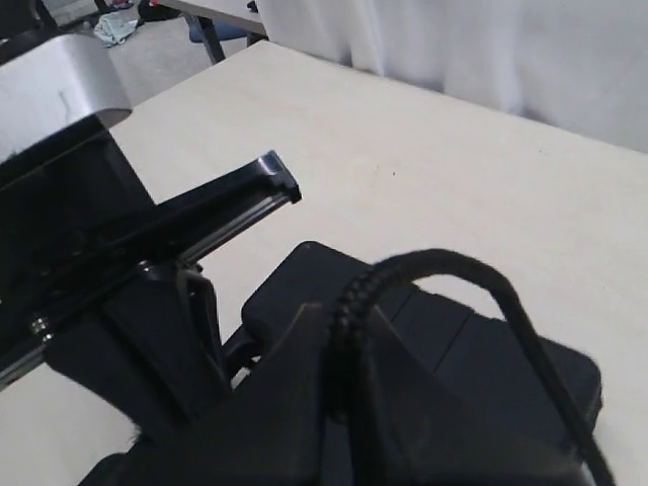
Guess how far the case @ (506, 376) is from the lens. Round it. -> roughly 11 in
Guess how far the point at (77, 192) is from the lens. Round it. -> roughly 6 in
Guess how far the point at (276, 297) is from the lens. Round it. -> roughly 14 in
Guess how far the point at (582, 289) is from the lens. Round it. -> roughly 15 in
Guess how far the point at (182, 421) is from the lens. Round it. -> roughly 6 in
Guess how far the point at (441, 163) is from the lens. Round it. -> roughly 20 in
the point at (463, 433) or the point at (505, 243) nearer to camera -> the point at (463, 433)
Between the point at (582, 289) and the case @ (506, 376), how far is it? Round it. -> roughly 6 in
